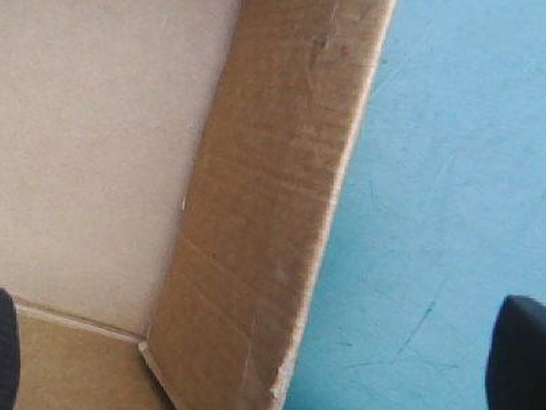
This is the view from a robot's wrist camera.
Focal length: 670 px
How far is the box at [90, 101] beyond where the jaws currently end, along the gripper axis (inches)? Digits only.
7.1
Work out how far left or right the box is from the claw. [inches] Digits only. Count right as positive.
-2.8
